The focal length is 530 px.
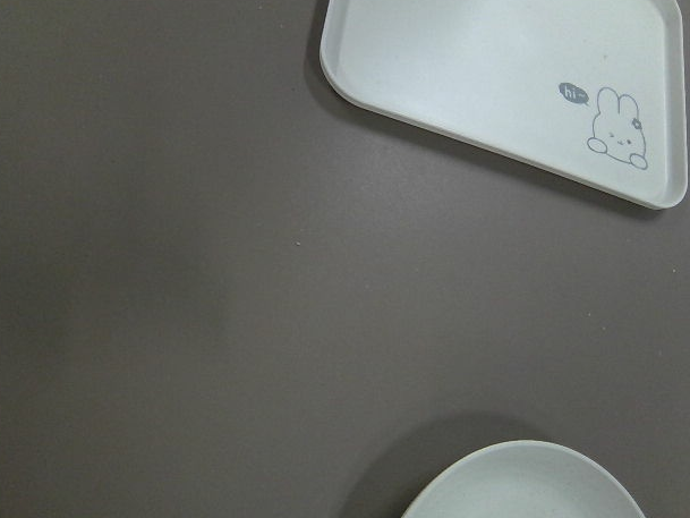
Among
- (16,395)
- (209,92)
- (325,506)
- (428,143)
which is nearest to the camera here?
(16,395)

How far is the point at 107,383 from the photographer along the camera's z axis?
25.8 cm

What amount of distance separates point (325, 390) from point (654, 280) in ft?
0.878

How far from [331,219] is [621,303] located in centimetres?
22.2

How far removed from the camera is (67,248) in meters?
0.267

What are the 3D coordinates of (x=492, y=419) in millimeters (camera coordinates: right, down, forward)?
(90, 99, 322)

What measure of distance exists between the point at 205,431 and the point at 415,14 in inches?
12.13

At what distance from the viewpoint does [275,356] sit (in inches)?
11.34

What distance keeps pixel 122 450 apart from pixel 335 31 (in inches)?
11.00

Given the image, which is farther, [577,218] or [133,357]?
[577,218]

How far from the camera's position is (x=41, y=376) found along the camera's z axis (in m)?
0.250

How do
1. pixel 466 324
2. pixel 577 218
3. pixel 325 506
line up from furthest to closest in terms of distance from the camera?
1. pixel 577 218
2. pixel 466 324
3. pixel 325 506

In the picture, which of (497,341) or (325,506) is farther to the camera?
(497,341)

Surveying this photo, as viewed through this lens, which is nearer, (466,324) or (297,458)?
(297,458)

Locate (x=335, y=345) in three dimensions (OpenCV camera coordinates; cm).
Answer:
(-0.5, 4.9, 30.1)

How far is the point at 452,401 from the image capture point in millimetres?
316

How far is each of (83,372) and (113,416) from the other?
2.6cm

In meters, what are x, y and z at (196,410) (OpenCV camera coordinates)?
(-0.076, 0.078, 0.269)

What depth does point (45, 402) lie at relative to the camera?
0.248m

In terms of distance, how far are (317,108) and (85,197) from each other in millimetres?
146

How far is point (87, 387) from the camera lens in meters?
0.255

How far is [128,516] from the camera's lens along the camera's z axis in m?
0.248

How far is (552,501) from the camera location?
31.7 cm
